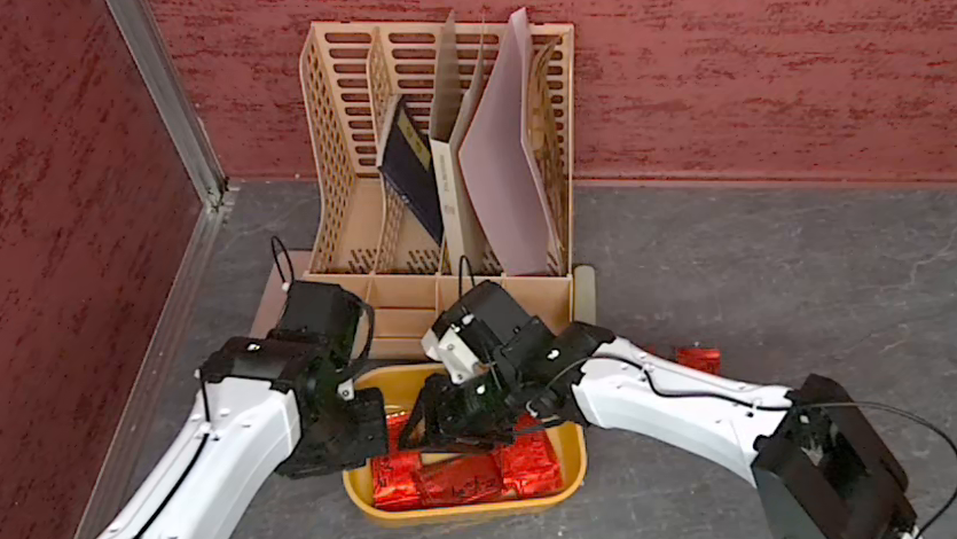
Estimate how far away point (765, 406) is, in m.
0.59
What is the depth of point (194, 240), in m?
1.23
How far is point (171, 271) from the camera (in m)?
1.19
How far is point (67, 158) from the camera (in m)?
0.93
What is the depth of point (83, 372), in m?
0.96
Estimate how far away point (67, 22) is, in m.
0.92
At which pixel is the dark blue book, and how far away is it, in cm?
(407, 159), 101.5 cm
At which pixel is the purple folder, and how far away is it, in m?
(501, 158), 0.965 m
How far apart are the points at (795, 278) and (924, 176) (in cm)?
31.1
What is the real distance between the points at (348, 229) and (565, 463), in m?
0.48
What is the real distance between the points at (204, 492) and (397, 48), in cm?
70.3
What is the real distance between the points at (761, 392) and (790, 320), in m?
0.50
